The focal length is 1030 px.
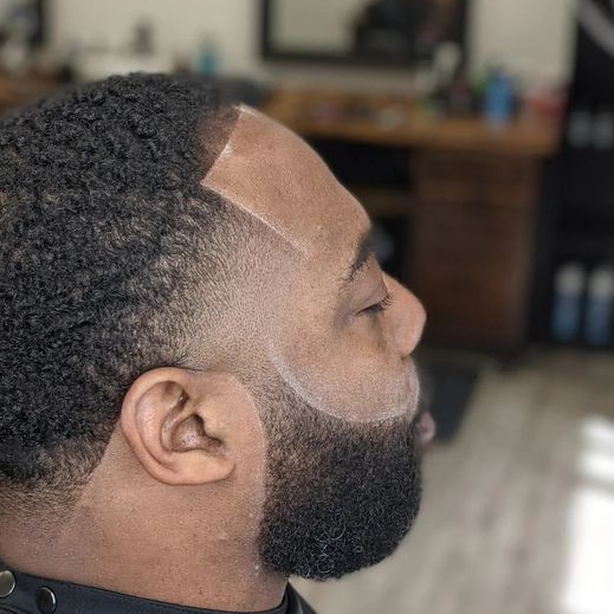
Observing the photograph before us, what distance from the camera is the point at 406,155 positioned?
138 inches

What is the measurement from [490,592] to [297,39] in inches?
83.2

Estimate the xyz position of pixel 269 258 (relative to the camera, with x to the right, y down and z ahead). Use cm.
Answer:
(-3, -3, 74)

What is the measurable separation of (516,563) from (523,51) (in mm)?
1819

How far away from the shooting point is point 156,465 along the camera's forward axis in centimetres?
72

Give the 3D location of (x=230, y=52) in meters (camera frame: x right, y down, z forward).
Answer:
(-0.28, -0.93, 3.73)

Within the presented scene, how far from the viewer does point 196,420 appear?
736 mm

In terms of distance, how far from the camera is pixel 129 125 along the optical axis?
72cm

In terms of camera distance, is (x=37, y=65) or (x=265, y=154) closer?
(x=265, y=154)

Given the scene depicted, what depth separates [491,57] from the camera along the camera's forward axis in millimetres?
3461

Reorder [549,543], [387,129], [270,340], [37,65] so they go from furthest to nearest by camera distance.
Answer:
[37,65]
[387,129]
[549,543]
[270,340]

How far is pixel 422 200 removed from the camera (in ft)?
10.9

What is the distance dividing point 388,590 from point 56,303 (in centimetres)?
172

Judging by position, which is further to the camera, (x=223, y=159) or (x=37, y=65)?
(x=37, y=65)

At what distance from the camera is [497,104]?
3.27 m

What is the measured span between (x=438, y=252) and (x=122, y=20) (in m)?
1.49

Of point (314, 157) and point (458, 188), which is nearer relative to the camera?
point (314, 157)

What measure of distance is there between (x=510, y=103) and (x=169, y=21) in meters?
1.31

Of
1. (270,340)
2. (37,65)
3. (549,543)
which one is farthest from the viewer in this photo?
(37,65)

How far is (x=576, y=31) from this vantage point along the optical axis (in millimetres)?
3216

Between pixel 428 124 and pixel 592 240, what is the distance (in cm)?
71

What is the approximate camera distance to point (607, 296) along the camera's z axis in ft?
11.3

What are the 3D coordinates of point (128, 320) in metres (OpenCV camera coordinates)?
(-0.12, 0.01, 0.70)
